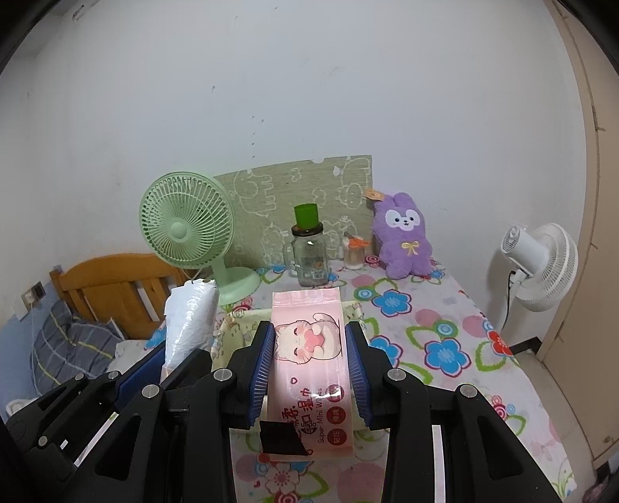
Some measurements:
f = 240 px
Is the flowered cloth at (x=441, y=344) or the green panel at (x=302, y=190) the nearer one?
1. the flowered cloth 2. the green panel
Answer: 1
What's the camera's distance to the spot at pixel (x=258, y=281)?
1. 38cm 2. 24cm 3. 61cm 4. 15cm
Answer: 3
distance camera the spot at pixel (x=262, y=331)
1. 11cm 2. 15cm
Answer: 1
